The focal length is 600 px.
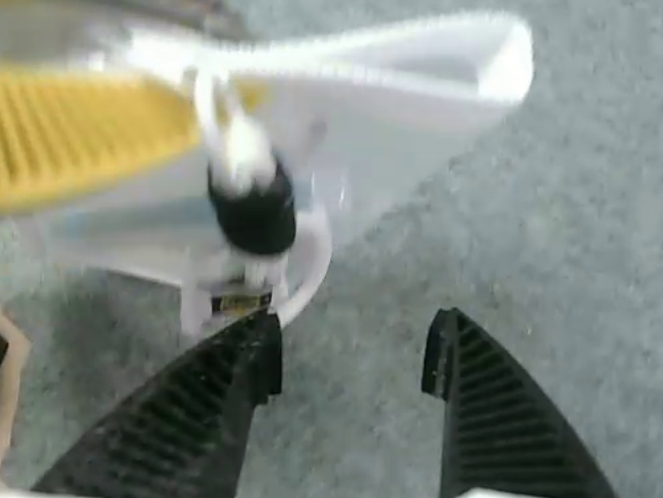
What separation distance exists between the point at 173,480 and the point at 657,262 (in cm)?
33.3

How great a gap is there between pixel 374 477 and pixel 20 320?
194mm

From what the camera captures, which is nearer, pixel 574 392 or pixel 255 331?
pixel 255 331

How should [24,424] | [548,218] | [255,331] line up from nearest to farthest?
[255,331] < [24,424] < [548,218]

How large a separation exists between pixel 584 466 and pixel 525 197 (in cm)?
27.4

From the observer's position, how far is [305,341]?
0.314 m

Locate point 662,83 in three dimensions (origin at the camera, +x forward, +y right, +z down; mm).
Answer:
(374, 204, -102)

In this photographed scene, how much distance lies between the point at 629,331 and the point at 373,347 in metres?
0.142

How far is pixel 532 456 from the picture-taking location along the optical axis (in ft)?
0.301

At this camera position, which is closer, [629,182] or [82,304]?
[82,304]

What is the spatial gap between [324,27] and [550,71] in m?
0.140

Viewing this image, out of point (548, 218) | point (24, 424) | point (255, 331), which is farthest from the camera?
point (548, 218)

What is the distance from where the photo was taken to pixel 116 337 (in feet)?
1.001

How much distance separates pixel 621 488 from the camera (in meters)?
0.314

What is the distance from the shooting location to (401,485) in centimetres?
30.2

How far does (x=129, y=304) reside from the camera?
0.310 metres

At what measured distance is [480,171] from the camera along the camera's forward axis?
34.7cm

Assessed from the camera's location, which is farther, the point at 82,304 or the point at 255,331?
the point at 82,304

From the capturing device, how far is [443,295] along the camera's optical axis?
328mm

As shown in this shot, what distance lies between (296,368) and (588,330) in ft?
0.525

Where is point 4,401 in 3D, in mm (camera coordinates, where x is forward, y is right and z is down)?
(292, -158, 74)

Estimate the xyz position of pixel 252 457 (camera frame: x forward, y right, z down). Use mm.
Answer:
(298, -39, 102)

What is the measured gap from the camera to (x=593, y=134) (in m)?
0.361
